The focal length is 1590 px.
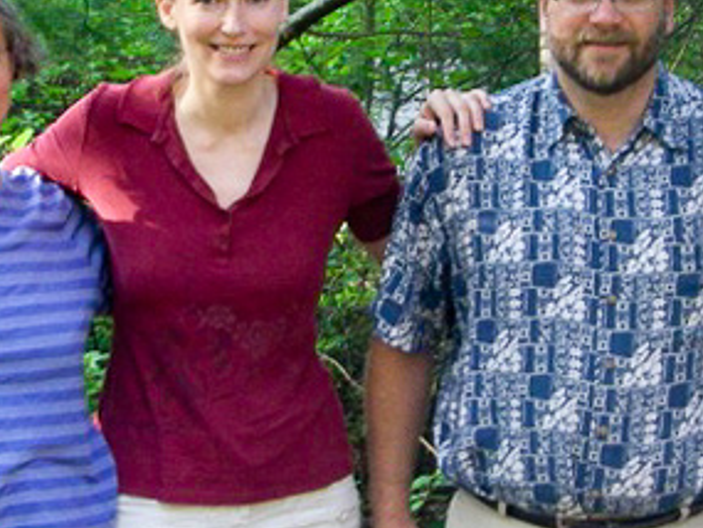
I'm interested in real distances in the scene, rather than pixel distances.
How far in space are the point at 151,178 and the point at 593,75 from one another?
836mm

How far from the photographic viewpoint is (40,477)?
9.11ft

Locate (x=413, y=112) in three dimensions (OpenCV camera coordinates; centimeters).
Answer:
(23, -57, 606)

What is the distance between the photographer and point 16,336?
9.13 feet

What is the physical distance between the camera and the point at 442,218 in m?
2.95

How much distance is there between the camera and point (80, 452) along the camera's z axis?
284cm

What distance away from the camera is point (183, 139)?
2996 mm

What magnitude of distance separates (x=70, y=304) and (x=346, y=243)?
280cm

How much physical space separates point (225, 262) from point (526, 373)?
1.93 ft

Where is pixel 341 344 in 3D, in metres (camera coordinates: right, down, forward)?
(-0.04, 0.30, 6.00)

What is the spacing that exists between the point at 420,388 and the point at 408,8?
280 cm

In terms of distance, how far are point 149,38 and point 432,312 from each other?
115 inches

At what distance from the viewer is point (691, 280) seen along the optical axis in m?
2.78

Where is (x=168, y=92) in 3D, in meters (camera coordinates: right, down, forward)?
(-0.35, -0.33, 3.05)

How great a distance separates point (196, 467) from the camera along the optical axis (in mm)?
2913

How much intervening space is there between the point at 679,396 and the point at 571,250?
316 mm

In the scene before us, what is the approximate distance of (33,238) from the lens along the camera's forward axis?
2887mm

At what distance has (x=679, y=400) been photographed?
9.08 ft
